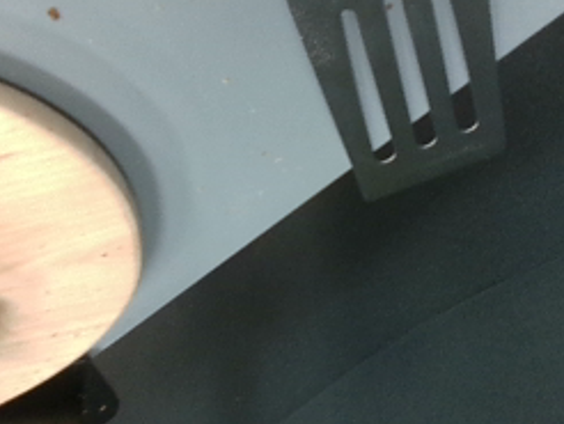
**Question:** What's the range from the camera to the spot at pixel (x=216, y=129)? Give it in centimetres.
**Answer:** 17.2 centimetres.

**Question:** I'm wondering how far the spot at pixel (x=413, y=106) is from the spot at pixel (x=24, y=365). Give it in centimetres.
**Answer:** 12.5 centimetres.

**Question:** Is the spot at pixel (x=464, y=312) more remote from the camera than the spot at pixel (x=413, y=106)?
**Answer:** Yes.

